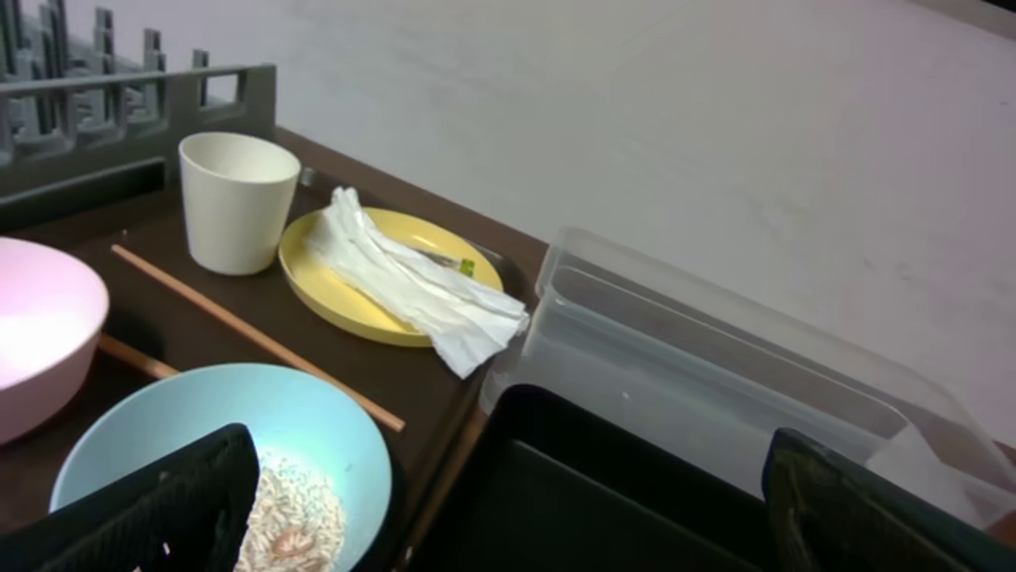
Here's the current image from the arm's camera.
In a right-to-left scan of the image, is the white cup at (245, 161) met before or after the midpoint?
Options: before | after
after
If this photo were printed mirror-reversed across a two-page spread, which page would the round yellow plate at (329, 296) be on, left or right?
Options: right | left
right
